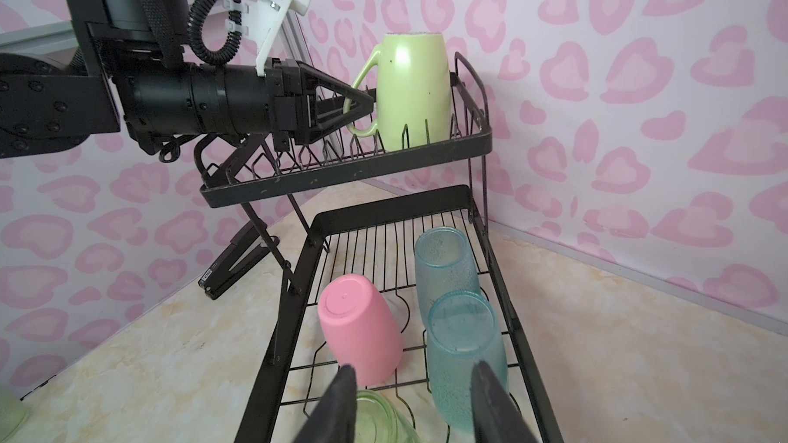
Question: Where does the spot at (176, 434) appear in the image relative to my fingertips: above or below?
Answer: below

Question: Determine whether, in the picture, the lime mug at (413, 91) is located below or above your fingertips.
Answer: above

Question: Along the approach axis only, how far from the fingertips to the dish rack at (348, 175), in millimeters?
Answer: 176 millimeters

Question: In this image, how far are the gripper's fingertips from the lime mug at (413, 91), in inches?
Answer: 9.5 inches

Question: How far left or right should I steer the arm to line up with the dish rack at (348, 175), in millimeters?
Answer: left: 51 millimeters

